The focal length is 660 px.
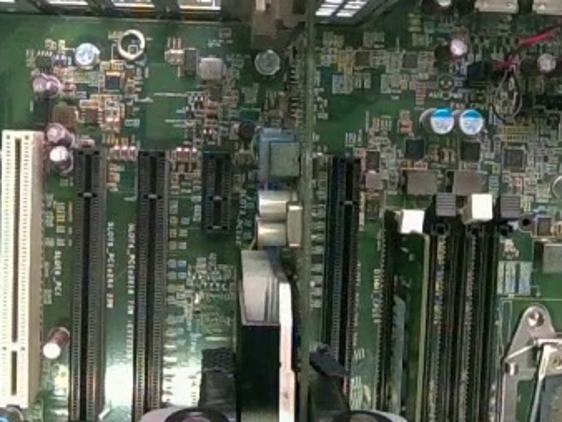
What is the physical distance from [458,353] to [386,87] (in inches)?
3.60

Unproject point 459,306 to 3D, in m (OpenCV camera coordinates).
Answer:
(0.059, 0.031, 0.223)

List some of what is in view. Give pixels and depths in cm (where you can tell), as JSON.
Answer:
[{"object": "gpu", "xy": [268, 328]}, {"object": "motherboard", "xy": [192, 93], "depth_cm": 21.0}]

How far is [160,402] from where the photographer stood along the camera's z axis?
0.218m

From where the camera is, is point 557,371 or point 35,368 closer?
point 35,368

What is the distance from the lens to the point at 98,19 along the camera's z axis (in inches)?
8.05

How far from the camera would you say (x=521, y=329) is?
227mm

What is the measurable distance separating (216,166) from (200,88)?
1.02 inches

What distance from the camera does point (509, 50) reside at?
0.708 feet

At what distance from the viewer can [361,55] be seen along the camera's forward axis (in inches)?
8.41

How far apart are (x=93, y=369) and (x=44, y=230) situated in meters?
0.048

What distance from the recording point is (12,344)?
200 mm

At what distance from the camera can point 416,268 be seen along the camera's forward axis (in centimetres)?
21.4

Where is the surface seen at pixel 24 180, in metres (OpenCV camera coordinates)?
(-0.079, -0.009, 0.196)

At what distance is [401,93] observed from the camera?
0.709ft

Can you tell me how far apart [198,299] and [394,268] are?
0.214 feet
